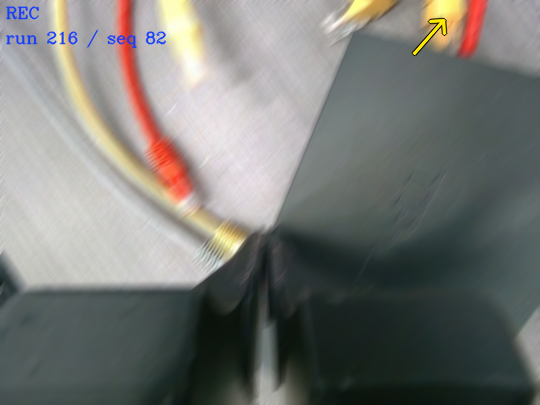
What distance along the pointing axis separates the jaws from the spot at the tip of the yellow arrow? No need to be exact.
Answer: Roughly 6 centimeters.
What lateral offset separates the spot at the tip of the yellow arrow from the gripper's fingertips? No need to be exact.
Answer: Probably 7 centimeters right.
